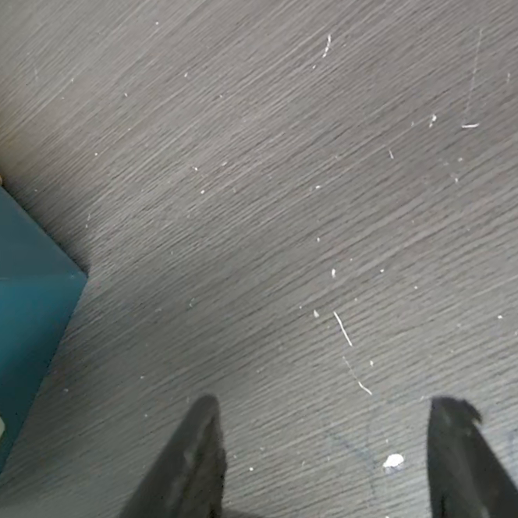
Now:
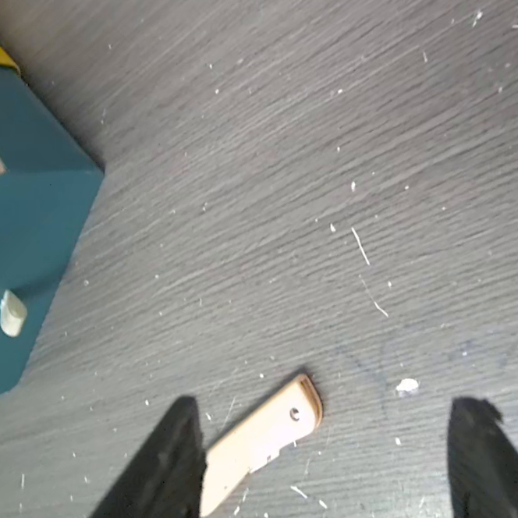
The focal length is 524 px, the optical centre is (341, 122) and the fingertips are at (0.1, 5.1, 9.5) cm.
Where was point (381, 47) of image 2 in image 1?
[352, 147]
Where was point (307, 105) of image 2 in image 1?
[288, 201]
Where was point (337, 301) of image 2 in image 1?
[323, 384]
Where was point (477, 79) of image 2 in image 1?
[436, 172]
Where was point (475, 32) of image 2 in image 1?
[432, 132]
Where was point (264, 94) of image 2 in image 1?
[248, 192]
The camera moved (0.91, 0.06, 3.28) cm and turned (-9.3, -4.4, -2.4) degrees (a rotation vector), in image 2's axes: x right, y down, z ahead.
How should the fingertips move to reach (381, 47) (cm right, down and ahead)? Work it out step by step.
In image 1: (352, 147)
Lens distortion: small, but non-square pixels can throw off triangulation
Estimated depth ~ 23.7 cm
Right of the camera ~ 1.8 cm
Down from the camera ~ -3.1 cm
Offset = (right, down, depth) - fingertips = (1.8, -3.1, 23.7) - (0.1, 5.1, 9.5) = (1.7, -8.2, 14.2) cm
Would the fingertips close on that exact spot? no
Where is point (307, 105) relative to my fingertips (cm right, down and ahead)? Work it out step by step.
In image 1: (288, 201)
Lens distortion: small
Corrected for the turn = (288, 201) rotated by (9.3, 4.4, 2.4) degrees = (327, 114)
Disparity in x = 327 - 307 = 20 px
Pixels from centre = 327 - 341 = -14 px
Depth = (focal length * move right - pixels from centre * move ahead) / disparity = (524 * 0.91 - (-14) * 3.28) / 20 = (476.84 - (-45.92)) / 20 = 522.76 / 20 = 26.1 cm
Right of the camera = (x - centre x) * depth / focal length = (307 - 341) * 26.1 / 524 = -1.7 cm
Down from the camera = (y - centre y) * depth / focal length = (105 - 122) * 26.1 / 524 = -0.8 cm
Offset = (right, down, depth) - fingertips = (-1.7, -0.8, 26.1) - (0.1, 5.1, 9.5) = (-1.8, -5.9, 16.6) cm
Would the fingertips close on that exact spot? no
